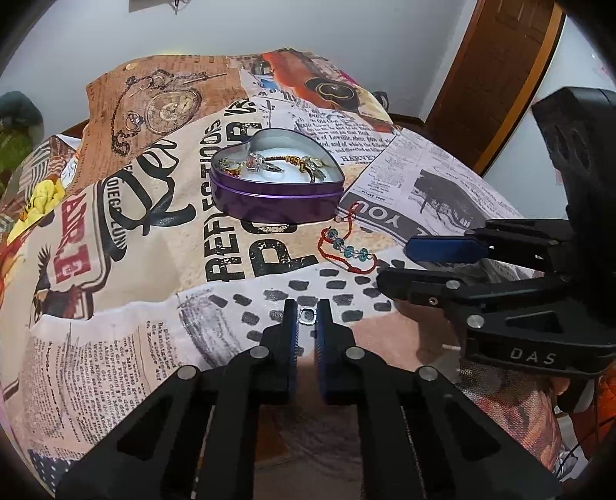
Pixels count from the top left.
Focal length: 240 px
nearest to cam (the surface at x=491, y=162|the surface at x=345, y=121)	the surface at x=345, y=121
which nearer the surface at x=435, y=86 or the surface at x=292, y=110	the surface at x=292, y=110
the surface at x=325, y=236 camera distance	168 millimetres
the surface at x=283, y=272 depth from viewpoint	139 millimetres
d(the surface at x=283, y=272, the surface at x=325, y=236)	45 millimetres
